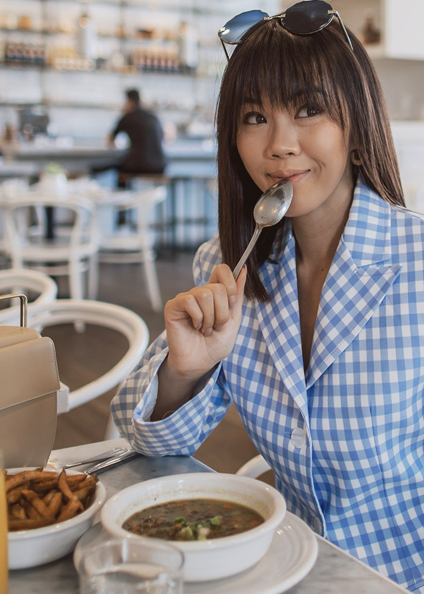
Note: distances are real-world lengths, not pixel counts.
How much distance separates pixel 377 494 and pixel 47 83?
1046cm

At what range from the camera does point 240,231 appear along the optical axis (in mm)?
1255

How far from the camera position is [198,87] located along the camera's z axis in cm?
1173

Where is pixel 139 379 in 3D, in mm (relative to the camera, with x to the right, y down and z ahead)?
(-97, 111, 1134)

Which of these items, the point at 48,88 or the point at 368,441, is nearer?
the point at 368,441

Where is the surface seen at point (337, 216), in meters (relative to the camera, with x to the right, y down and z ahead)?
(0.18, -0.12, 1.18)

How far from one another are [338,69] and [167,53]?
1104 cm

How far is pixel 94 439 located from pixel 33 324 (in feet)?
4.69

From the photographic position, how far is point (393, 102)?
4702mm

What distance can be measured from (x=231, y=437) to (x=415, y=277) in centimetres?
254

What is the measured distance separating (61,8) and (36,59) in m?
1.01

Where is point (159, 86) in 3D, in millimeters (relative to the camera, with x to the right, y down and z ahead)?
(-741, -2983, 11466)

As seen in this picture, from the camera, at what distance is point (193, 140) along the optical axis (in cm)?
1048

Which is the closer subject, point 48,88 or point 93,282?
point 93,282

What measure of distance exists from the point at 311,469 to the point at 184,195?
8.62 meters

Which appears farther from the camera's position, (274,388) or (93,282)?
(93,282)

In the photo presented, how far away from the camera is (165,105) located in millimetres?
11208

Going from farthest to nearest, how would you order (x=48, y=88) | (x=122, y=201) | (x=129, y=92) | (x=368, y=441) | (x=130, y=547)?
(x=48, y=88) → (x=129, y=92) → (x=122, y=201) → (x=368, y=441) → (x=130, y=547)

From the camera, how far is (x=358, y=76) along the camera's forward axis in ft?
3.58

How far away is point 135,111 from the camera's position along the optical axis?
7.88m

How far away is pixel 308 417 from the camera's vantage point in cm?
106

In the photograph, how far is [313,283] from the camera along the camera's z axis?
3.96 ft

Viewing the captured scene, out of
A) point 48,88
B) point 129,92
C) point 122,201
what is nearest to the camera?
point 122,201
